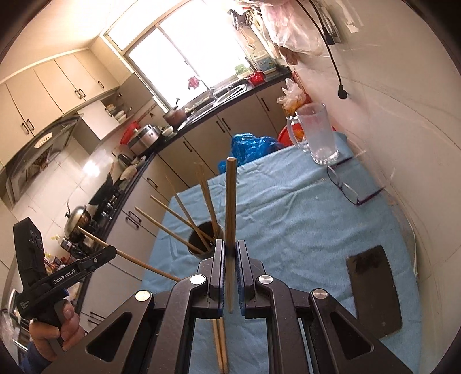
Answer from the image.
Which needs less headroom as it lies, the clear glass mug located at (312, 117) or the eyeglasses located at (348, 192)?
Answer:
eyeglasses
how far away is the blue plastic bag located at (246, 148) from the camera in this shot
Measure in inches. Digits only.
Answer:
35.4
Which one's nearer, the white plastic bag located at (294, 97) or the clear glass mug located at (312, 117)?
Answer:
clear glass mug
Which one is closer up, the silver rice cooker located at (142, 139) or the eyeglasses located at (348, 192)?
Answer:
eyeglasses
